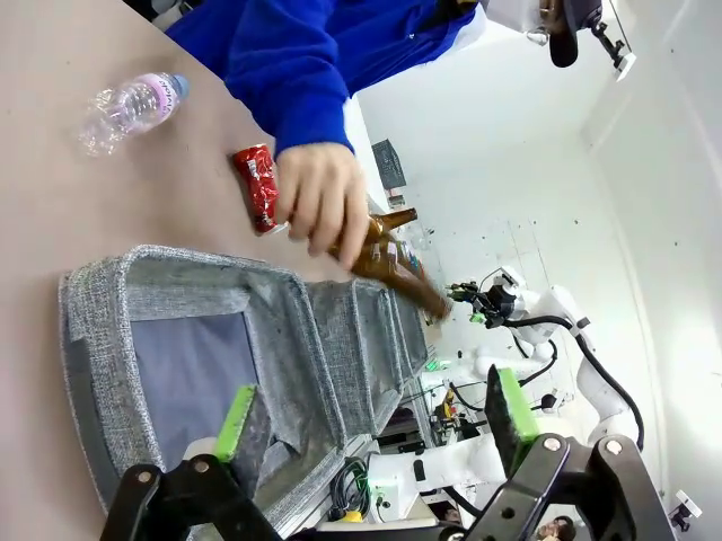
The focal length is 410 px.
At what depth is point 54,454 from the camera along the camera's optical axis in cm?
19.2

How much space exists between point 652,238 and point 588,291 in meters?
0.858

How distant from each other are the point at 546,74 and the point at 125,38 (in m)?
2.864

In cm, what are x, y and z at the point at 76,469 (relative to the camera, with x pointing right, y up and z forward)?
(-19.0, -12.9, 20.3)

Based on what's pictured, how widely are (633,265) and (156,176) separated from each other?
12.735 feet

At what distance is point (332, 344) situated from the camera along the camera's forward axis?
1.713ft

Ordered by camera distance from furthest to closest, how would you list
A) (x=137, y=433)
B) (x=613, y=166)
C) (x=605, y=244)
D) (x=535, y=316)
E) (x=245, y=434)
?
(x=605, y=244) → (x=613, y=166) → (x=535, y=316) → (x=137, y=433) → (x=245, y=434)

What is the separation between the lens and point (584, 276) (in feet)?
11.083

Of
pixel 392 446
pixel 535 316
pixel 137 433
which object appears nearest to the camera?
pixel 137 433

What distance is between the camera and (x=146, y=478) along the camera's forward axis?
8.5 cm

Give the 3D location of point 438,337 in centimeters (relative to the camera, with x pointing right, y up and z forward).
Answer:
(56.7, -44.8, 296.1)

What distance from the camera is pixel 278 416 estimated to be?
450 millimetres

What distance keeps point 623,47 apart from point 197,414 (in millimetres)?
789

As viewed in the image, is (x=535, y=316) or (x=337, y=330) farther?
(x=535, y=316)

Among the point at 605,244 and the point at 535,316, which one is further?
the point at 605,244

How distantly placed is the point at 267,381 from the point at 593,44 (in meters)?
2.810

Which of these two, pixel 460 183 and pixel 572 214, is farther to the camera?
pixel 460 183

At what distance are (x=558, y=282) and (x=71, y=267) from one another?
3792 mm

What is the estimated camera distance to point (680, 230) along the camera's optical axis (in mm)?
2172

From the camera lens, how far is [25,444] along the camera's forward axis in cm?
17.3

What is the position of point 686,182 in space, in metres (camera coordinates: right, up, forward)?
(2.026, 0.592, 1.926)

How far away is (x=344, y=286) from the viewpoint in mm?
540

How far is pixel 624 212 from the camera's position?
3.074 metres
